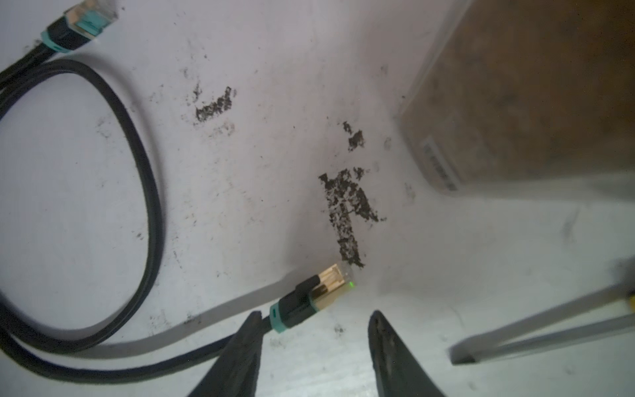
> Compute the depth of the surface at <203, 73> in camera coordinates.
approximately 128 millimetres
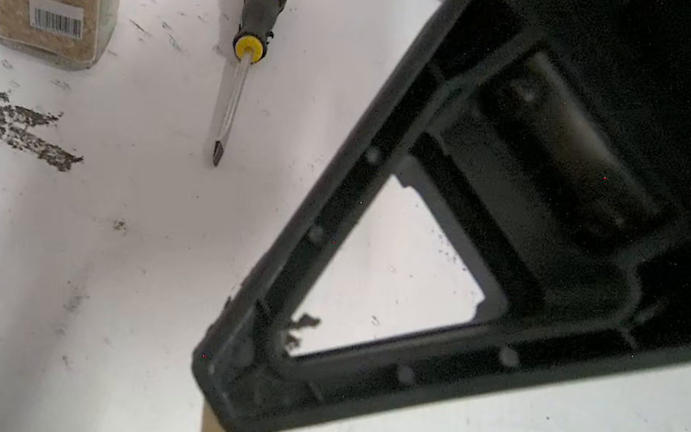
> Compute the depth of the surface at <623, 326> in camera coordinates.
approximately 84 millimetres
